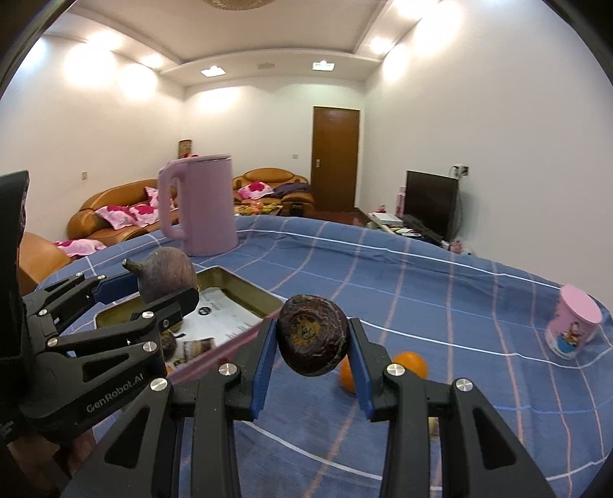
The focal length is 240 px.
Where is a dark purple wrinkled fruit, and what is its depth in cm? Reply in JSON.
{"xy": [311, 325], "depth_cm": 10.8}
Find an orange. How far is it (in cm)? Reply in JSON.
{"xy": [409, 360], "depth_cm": 19.3}
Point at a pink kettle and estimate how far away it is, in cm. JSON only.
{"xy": [207, 232], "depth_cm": 46.0}
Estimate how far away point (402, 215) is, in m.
2.195
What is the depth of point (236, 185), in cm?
373.5
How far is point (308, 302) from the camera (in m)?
0.116
